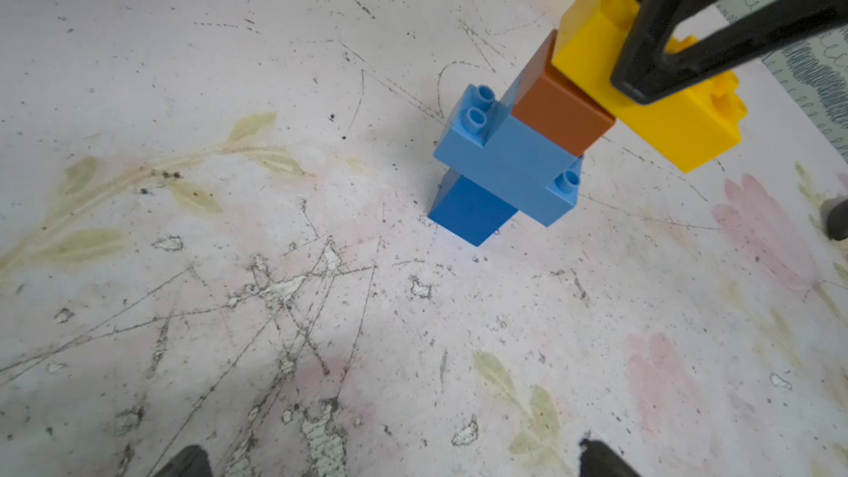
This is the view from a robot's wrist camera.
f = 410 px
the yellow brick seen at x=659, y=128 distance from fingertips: 13.0 centimetres
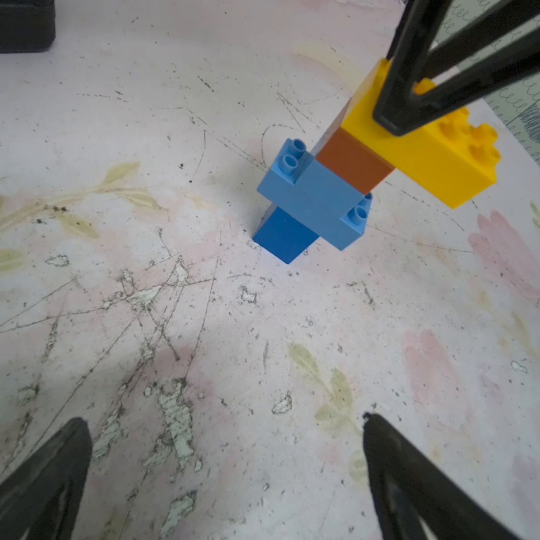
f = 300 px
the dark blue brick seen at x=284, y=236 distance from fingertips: 13.0 centimetres
